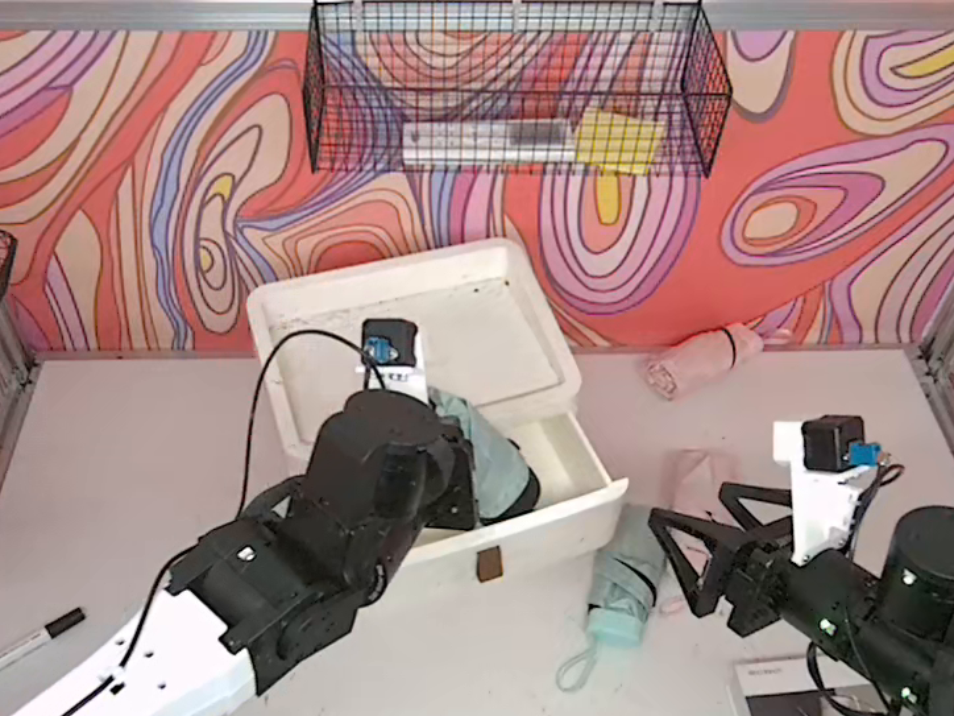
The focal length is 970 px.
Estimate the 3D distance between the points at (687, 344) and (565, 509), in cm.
47.9
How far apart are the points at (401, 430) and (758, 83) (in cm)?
68.7
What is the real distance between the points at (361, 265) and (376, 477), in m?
0.447
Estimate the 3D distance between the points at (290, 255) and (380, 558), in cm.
68.3
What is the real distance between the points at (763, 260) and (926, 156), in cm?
20.1
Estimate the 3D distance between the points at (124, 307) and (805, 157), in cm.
82.6
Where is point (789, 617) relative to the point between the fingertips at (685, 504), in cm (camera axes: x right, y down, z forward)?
4.5, 6.8, -8.5
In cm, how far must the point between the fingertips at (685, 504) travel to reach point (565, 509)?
13.0
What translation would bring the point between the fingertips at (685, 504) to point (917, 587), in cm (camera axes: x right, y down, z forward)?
7.7, 3.4, -18.5
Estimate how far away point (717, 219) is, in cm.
112.6
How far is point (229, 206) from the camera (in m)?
1.107
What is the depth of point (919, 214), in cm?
111.9
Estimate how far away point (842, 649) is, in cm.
60.4
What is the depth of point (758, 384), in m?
1.209
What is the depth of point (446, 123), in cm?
103.5
